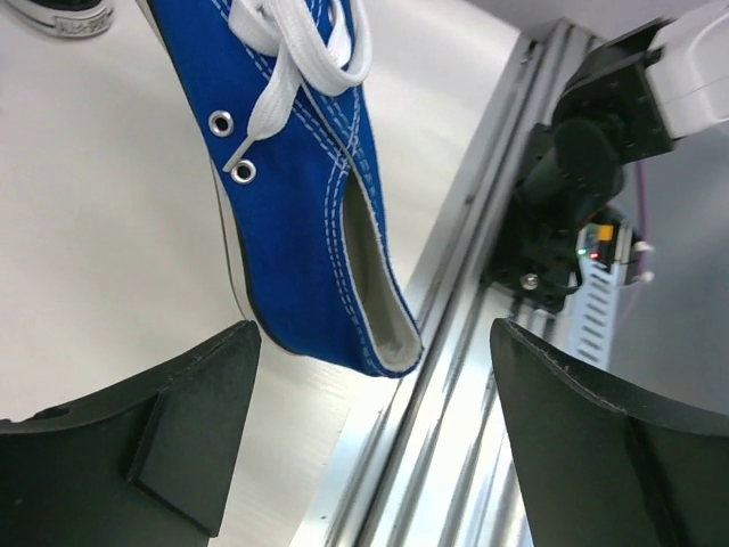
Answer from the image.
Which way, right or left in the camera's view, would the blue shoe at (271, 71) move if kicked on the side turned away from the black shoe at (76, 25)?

Left.

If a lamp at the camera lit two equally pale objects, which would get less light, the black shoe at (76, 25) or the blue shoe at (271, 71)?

The black shoe.

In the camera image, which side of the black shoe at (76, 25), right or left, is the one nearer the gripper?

Right.

